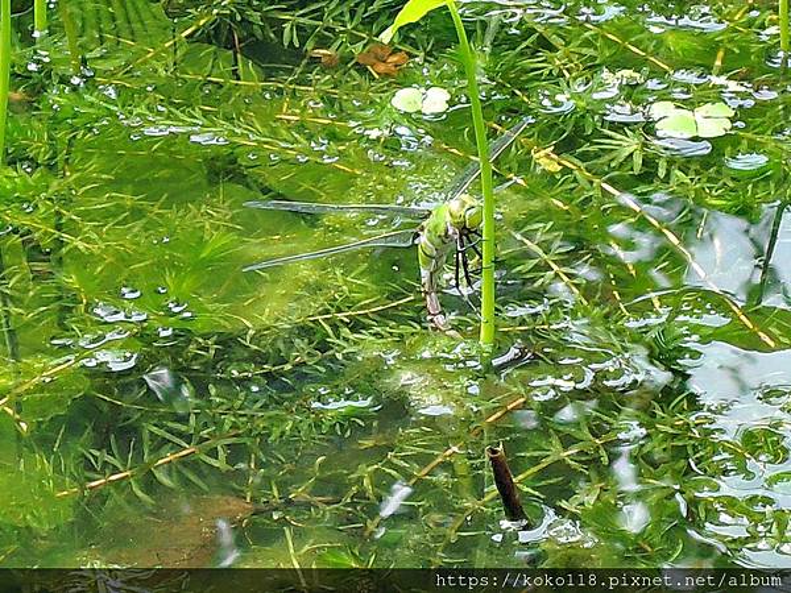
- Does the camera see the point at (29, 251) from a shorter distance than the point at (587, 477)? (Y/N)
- N
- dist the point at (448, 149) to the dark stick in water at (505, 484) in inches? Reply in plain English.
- Straight-line distance, the point at (448, 149) to the dark stick in water at (505, 484): 6.1 inches.
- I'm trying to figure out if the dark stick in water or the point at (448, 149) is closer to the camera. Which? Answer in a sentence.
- Comparing the dark stick in water with the point at (448, 149), the nearer to the camera is the dark stick in water.
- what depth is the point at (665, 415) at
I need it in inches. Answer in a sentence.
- From where the picture was taken, the point at (665, 415) is about 16.5 inches away.
